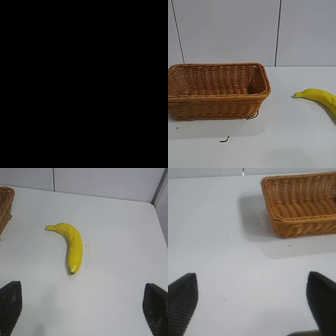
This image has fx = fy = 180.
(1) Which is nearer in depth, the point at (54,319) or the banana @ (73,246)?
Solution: point at (54,319)
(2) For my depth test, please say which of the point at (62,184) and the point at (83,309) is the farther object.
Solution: point at (62,184)
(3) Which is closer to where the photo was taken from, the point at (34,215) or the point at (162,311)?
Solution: point at (162,311)
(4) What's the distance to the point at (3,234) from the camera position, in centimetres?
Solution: 51.5
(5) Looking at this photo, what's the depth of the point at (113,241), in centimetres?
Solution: 52.6
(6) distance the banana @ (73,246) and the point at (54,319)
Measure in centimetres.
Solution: 18.2
